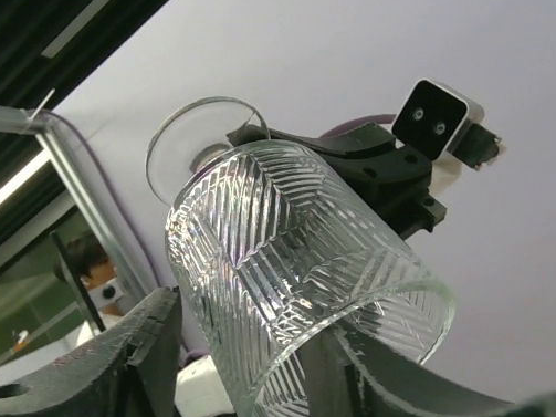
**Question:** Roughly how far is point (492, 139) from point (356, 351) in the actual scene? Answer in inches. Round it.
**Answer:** approx. 10in

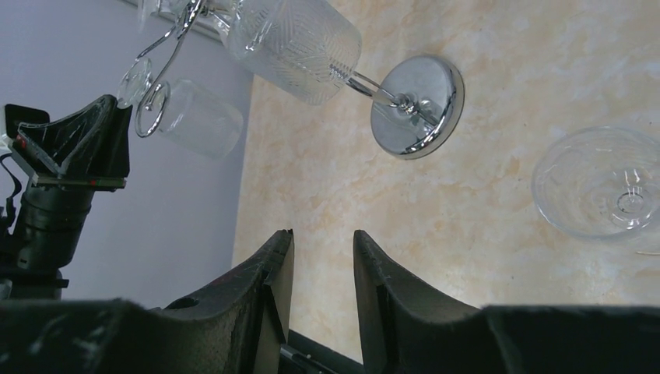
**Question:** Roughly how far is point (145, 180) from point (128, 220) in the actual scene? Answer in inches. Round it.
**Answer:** approx. 4in

